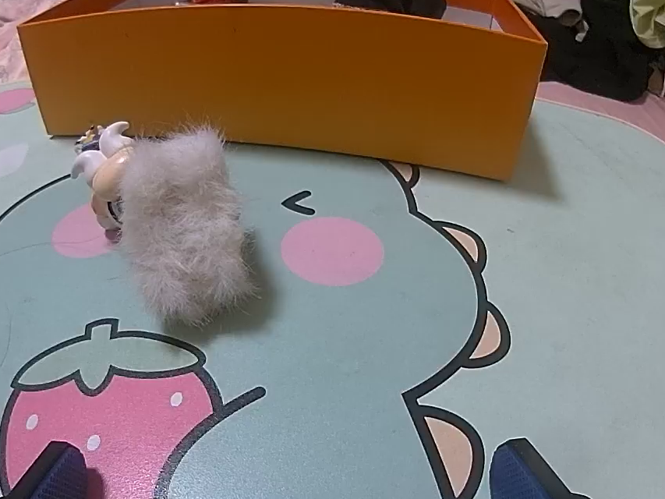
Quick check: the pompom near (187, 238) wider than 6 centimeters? no
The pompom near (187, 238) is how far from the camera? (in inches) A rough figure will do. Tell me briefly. From the viewpoint of this photo, the pompom near (187, 238) is 5 inches away.
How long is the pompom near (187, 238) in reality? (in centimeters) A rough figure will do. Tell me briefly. Measured end to end, the pompom near (187, 238) is approximately 6 centimeters.
